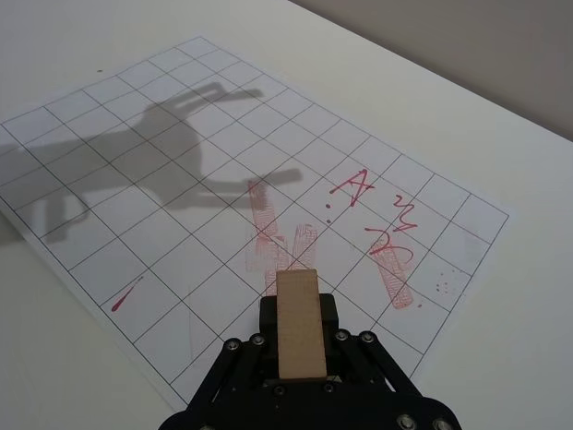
> The surface at 415,293 — depth?
19.2 cm
> Of the surface at 542,166 and the surface at 451,262, which one is farther from the camera?
the surface at 542,166
> Say the depth of the surface at 272,115.
25.9 cm
> Range to the surface at 308,376?
12.9 cm
> What's the range from the camera to the surface at 416,116?
26.6 cm
